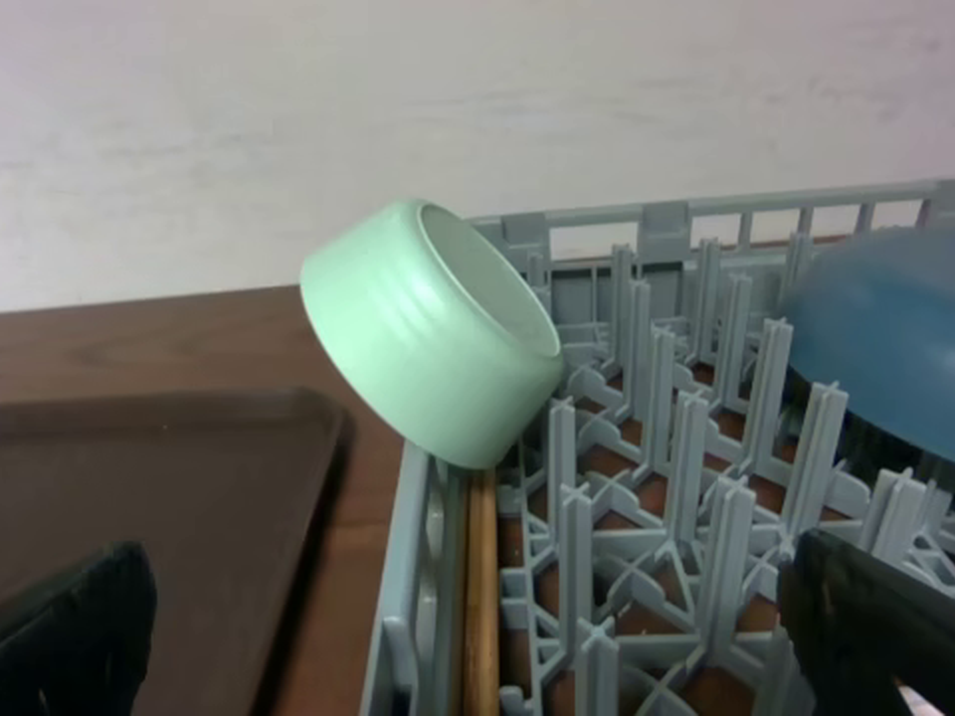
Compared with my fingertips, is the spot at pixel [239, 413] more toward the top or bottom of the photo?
top

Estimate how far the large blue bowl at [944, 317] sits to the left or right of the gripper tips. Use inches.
right: 7.7 inches

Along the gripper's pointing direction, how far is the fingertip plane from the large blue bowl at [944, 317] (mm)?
around 170 millimetres

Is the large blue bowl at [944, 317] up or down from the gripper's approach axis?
down

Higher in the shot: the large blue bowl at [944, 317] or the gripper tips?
the large blue bowl at [944, 317]

